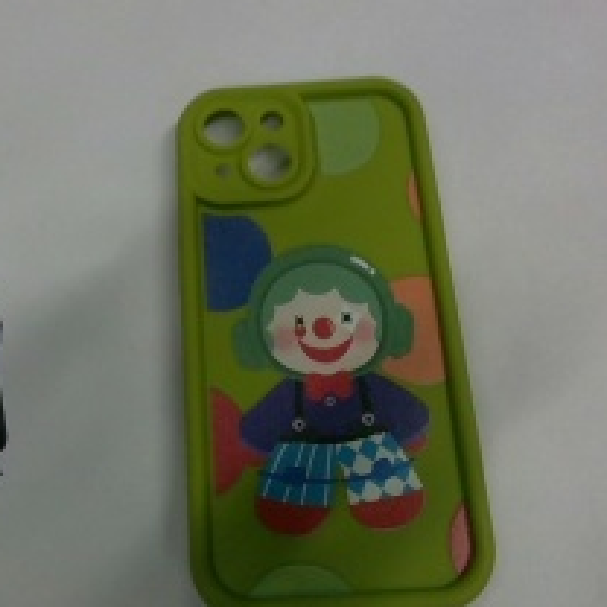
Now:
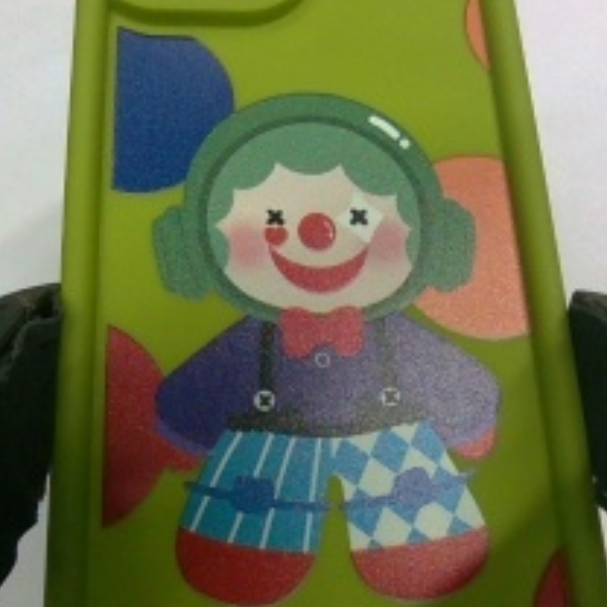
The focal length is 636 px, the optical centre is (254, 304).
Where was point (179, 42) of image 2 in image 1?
moved
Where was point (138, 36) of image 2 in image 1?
moved
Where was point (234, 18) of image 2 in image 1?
moved
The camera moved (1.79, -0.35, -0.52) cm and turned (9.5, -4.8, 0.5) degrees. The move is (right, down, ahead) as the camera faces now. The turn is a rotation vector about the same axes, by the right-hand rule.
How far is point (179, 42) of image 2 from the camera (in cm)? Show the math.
Match in image 1: it moved, so can't triangulate
Depth by eye ≈ 9.6 cm
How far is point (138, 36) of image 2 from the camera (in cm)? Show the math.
Match in image 1: it moved, so can't triangulate
Depth by eye ≈ 9.6 cm
